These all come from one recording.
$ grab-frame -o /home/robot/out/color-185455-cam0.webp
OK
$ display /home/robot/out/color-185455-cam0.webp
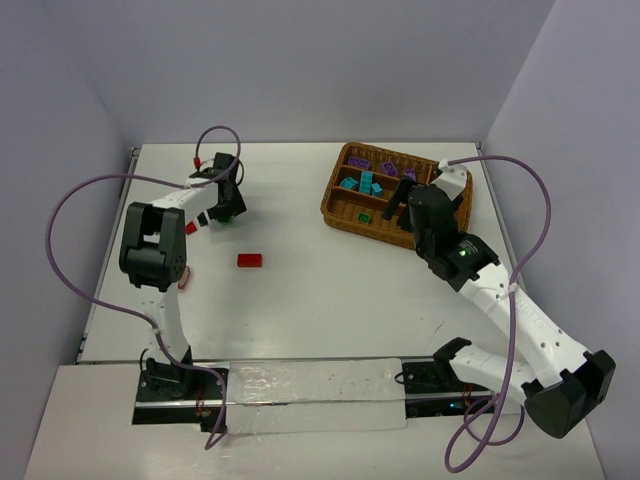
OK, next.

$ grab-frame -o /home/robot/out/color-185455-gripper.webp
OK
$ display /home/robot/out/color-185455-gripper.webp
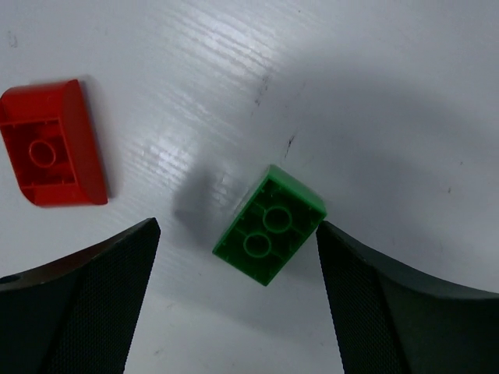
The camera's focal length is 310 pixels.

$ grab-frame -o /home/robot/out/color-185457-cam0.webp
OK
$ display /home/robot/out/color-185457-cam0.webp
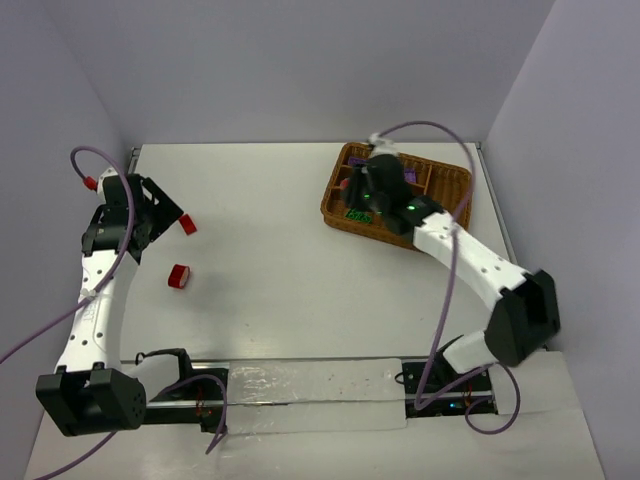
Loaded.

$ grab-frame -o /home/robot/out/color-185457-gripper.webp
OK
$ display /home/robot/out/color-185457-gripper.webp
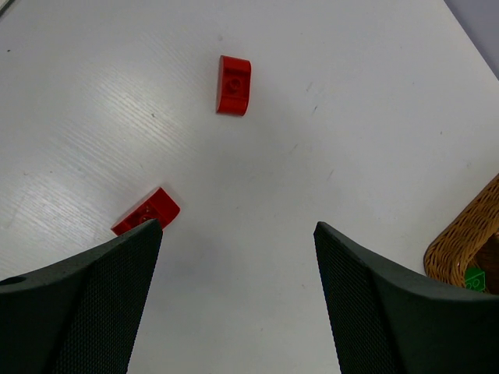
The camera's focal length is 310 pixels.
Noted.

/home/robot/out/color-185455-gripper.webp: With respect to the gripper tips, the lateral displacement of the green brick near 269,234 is 1.6 cm to the right.
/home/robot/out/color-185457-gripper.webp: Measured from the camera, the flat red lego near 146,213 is 29.5 cm away.
